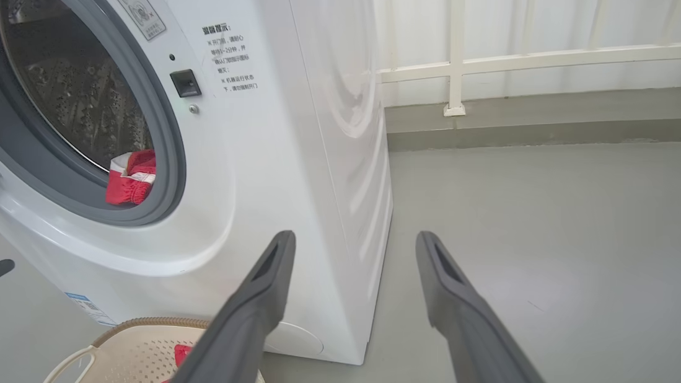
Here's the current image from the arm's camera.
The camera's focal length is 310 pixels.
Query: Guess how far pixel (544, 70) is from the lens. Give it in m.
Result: about 0.938 metres
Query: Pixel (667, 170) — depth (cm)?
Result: about 68.8 centimetres
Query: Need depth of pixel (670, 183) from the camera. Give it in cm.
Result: about 65.3 centimetres
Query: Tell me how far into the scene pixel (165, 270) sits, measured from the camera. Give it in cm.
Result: about 42.4 centimetres
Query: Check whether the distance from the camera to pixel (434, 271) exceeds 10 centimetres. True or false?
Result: false
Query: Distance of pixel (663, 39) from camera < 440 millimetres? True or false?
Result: false
